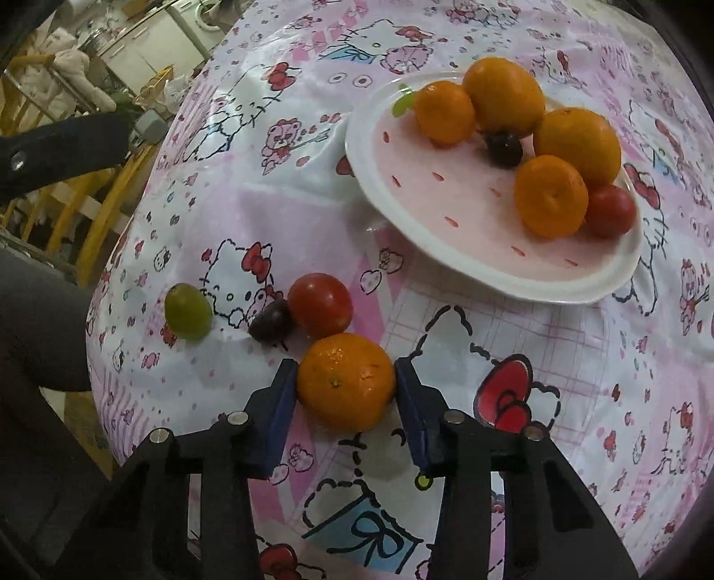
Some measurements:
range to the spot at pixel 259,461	6.3 cm
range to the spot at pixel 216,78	25.0 cm
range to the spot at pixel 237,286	15.5 cm
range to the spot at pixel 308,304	12.2 cm
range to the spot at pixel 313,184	15.6 cm
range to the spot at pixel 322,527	9.7 cm
